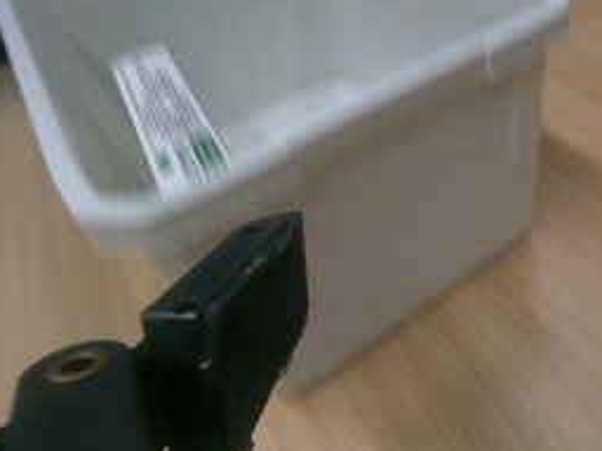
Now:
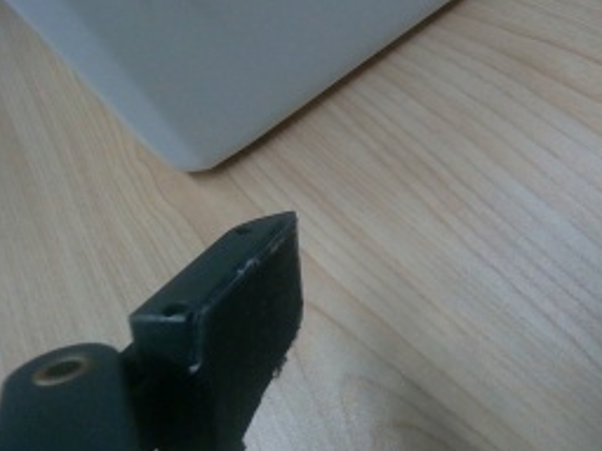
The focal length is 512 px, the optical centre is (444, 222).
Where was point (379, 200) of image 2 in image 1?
[424, 449]
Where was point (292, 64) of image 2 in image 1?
[371, 321]
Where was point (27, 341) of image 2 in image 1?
out of view
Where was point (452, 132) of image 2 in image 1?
[485, 393]
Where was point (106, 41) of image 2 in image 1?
hidden
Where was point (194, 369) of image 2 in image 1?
on the gripper
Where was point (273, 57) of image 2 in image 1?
[359, 321]
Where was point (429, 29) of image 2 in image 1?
[475, 278]
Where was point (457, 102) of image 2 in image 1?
[491, 362]
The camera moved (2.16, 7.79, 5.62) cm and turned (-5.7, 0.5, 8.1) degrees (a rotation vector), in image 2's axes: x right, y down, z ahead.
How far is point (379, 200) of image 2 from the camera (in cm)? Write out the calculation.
Match in image 1: (424, 449)
Lens distortion: small
Corrected for the turn = (424, 449) rotated by (5.7, -0.5, -8.1) degrees = (448, 391)
Parallax in y = 391 - 200 = 191 px
Pixels from centre = 391 - 222 = 169 px
Depth = (focal length × move down - pixels from centre × move ahead) / parallax = (512 × 7.79 - 169 × 5.62) / 191 = (3988.48 - 949.78) / 191 = 3038.7 / 191 = 15.9 cm
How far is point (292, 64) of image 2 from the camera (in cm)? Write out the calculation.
Match in image 1: (371, 321)
Lens distortion: small
Corrected for the turn = (371, 321) rotated by (5.7, -0.5, -8.1) degrees = (378, 279)
Parallax in y = 279 - 64 = 215 px
Pixels from centre = 279 - 222 = 57 px
Depth = (focal length × move down - pixels from centre × move ahead) / parallax = (512 × 7.79 - 57 × 5.62) / 215 = (3988.48 - 320.34) / 215 = 3668.14 / 215 = 17.1 cm
